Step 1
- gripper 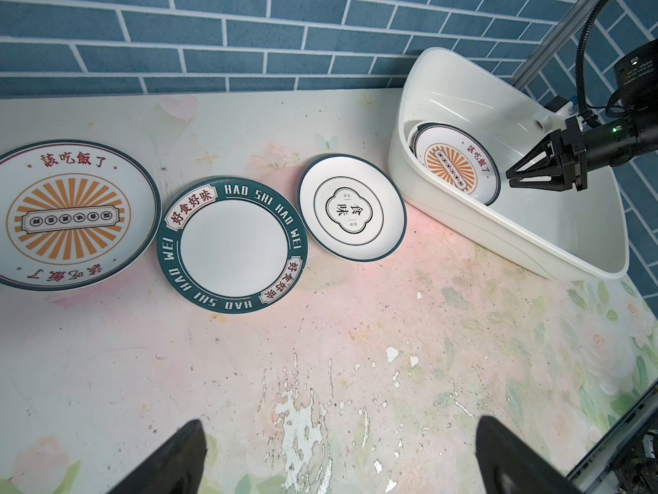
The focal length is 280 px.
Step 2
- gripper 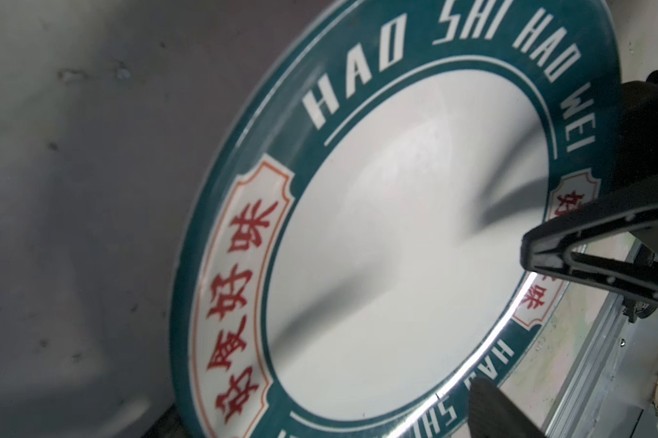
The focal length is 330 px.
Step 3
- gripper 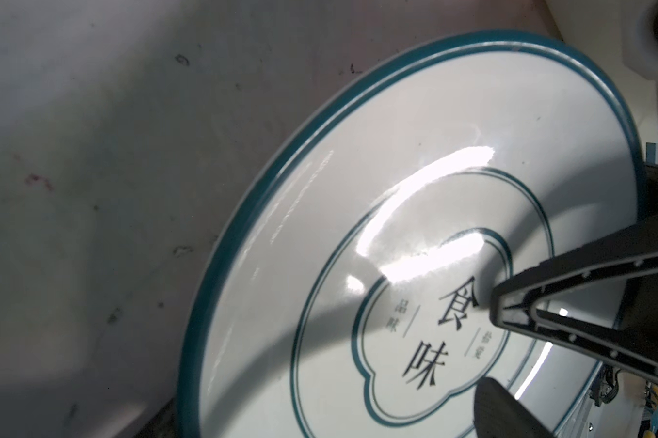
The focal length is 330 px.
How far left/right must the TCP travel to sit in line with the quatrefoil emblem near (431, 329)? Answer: Roughly 3.5 centimetres to the right.
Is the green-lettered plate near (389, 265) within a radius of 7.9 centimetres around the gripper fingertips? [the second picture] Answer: yep
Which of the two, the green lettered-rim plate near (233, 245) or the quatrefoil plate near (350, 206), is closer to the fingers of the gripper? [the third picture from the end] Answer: The green lettered-rim plate sits closer.
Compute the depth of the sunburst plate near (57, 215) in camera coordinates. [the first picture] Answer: It's 31.3 centimetres away.
